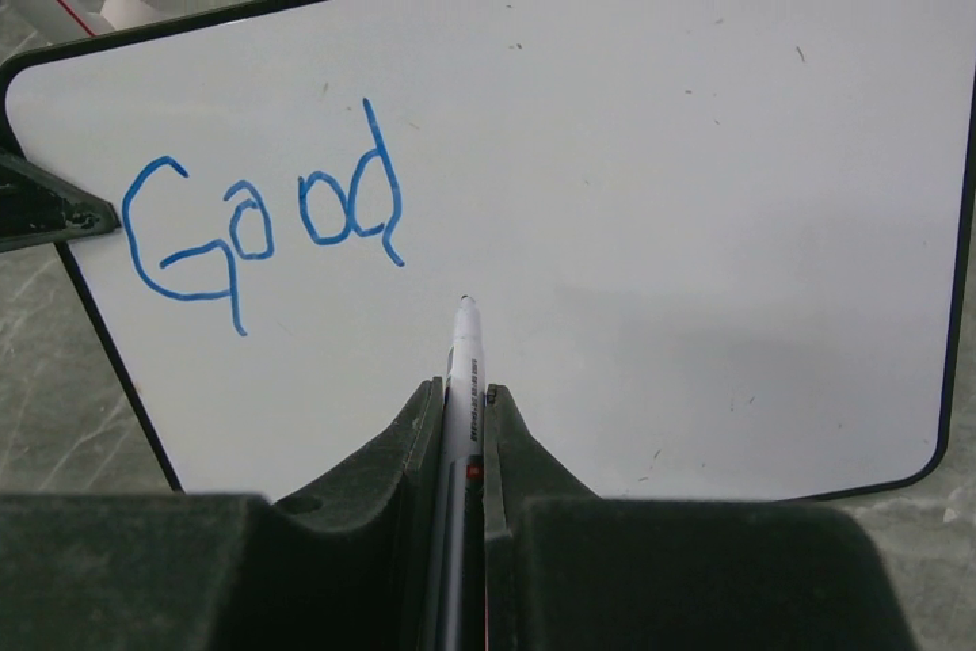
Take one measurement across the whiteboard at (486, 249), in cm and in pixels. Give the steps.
Actual span ≈ 42.5 cm
Edges: (71, 249), (963, 249)
Span in pixels = 963 - 71 = 892 px
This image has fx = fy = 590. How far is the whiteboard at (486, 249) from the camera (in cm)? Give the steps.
Depth = focal length · actual span / span in pixels = 590 · 42.5 / 892 = 28.1 cm
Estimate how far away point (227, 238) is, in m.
0.277
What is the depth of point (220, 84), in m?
0.252
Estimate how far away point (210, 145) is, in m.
0.261
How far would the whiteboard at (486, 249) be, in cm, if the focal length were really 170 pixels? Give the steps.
Depth = focal length · actual span / span in pixels = 170 · 42.5 / 892 = 8.1 cm
